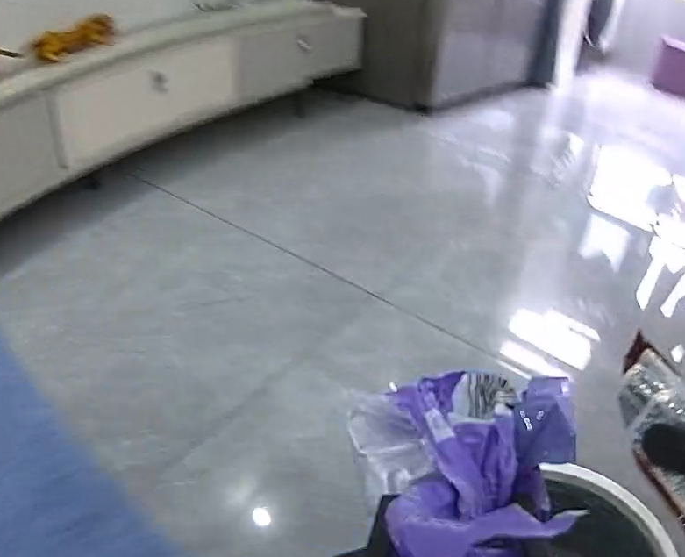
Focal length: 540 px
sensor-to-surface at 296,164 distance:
1.57 meters
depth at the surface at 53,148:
1.24 meters
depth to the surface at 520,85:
2.47 meters
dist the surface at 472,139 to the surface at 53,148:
1.32 meters
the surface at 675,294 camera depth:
1.09 meters
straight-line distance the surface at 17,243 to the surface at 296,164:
0.83 meters
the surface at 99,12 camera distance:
1.40 meters
